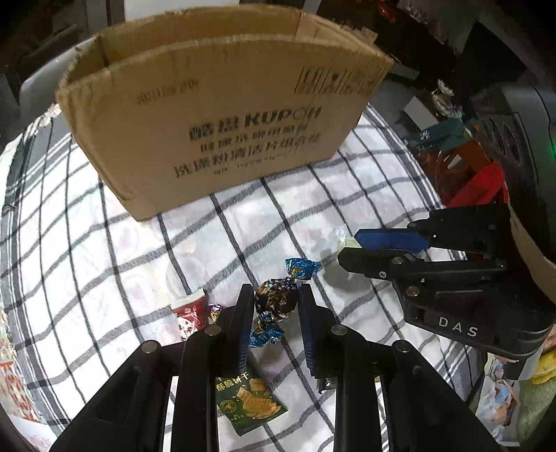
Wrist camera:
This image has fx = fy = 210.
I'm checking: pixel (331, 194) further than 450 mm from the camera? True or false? false
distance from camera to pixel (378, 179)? 265 mm
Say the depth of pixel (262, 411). 139 mm
